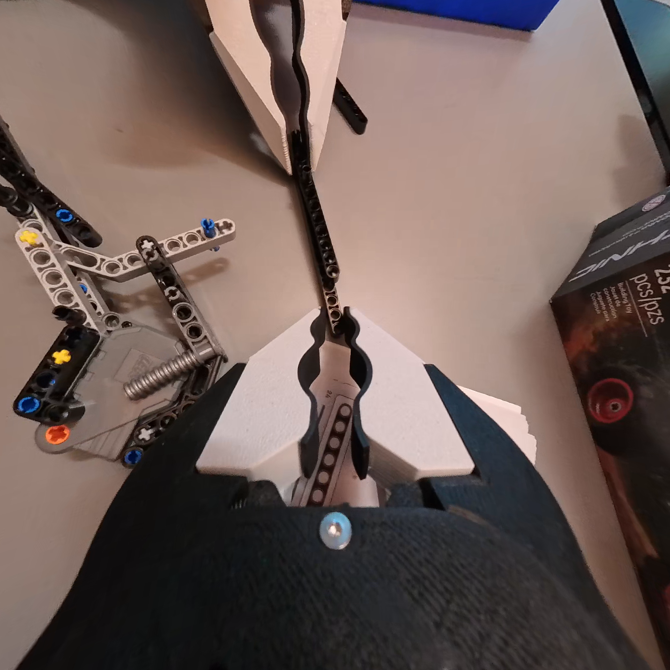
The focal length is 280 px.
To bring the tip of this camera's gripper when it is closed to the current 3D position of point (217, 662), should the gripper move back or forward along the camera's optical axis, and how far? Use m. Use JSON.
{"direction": "back", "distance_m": 0.116}

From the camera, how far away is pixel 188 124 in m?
0.171

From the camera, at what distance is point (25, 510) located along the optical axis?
0.111 m

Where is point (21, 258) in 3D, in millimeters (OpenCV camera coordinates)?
(-150, -37, 134)

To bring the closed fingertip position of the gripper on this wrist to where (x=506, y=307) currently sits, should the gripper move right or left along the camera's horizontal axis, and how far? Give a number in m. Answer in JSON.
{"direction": "right", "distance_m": 0.110}

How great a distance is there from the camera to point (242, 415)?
2.98 inches

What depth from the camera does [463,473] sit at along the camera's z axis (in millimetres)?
63

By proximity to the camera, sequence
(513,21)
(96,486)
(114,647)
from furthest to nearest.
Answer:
(513,21)
(96,486)
(114,647)

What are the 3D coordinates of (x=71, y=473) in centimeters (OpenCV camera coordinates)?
(-11.0, 5.8, 11.7)

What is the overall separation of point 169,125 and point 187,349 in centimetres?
14.9

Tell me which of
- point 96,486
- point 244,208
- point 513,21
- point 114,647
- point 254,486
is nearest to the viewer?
point 114,647

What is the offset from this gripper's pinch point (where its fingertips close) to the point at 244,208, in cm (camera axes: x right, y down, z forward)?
(-5.3, -5.9, 1.1)

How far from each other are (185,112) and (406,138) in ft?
0.479

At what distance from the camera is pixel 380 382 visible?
0.284 feet

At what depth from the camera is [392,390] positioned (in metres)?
0.084

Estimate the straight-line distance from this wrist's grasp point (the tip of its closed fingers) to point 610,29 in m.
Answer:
0.444

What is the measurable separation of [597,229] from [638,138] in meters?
0.135

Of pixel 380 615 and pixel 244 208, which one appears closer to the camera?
pixel 380 615

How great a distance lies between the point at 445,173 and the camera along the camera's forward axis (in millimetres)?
200

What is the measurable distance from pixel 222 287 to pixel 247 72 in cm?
10.2

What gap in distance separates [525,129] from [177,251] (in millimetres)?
280

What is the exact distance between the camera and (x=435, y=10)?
24.1cm

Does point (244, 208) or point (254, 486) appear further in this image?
point (244, 208)

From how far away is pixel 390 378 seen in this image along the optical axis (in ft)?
0.290

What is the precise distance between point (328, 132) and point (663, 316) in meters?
0.213

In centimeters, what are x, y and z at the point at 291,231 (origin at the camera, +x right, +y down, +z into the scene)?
(-2.6, -6.1, 16.6)
